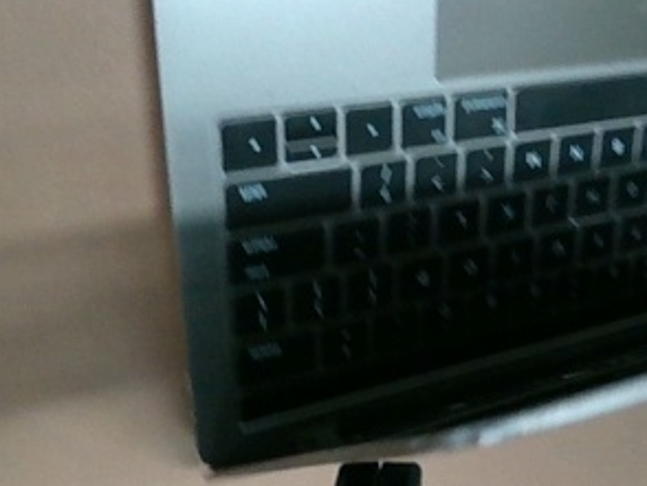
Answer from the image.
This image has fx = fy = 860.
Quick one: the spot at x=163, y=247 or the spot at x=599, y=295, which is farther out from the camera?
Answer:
spot at x=599, y=295
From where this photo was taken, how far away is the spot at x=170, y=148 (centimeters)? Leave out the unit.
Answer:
24.5
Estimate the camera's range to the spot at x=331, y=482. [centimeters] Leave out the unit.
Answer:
32.0
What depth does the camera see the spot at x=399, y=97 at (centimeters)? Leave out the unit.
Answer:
26.4
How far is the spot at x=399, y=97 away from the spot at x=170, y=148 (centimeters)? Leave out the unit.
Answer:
7.1
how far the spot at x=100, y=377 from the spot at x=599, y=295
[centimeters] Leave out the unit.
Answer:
18.6
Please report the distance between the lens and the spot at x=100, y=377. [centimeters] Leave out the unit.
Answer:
27.0
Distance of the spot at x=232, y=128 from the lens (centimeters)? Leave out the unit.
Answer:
24.8
